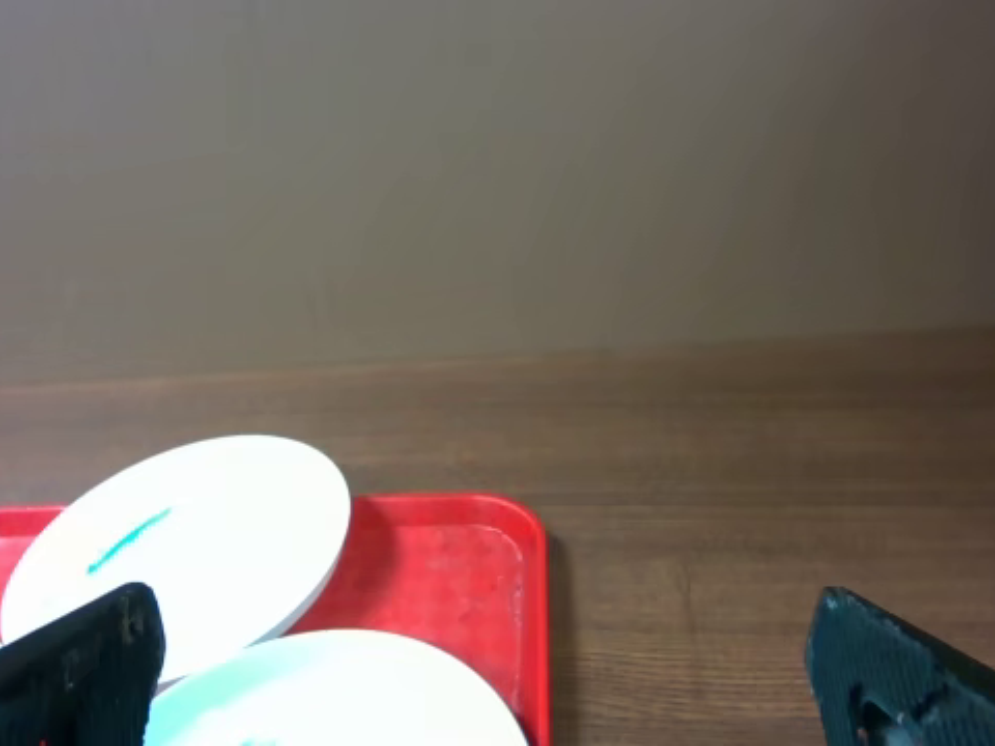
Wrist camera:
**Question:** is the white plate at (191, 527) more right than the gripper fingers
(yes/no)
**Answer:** No

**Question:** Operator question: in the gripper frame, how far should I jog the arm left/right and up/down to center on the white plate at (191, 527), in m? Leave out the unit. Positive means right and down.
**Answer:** (-0.182, 0.188)

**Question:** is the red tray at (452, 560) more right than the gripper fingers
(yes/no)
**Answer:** No

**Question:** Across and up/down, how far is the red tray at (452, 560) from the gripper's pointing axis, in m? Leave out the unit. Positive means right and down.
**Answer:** (-0.020, 0.184)

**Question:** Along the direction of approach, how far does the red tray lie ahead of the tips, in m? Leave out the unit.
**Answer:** 0.229

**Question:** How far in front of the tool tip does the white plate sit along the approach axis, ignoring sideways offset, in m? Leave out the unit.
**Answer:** 0.262

